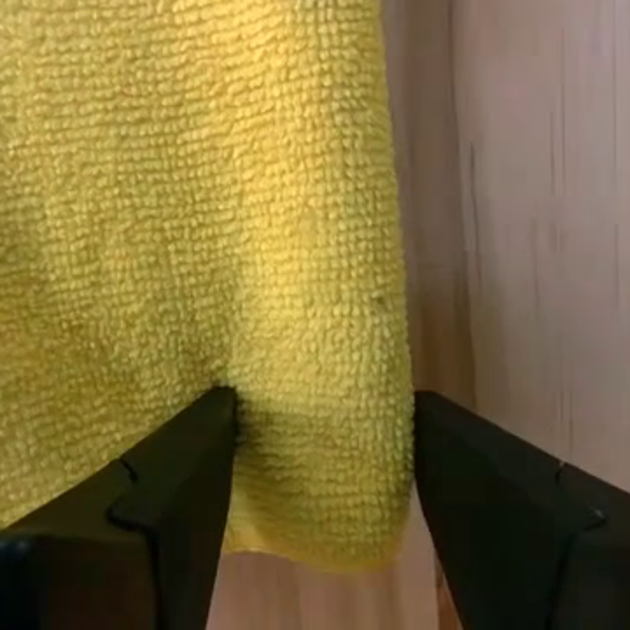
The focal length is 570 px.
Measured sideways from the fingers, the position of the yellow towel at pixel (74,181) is 45 mm left.
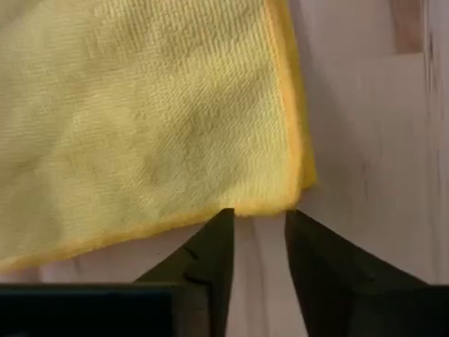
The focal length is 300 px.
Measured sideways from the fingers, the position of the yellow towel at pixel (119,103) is 56 mm left.
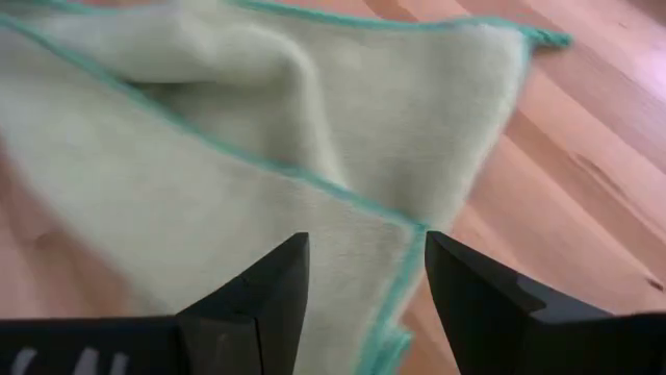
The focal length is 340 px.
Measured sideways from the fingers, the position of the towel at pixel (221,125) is 87 mm left.
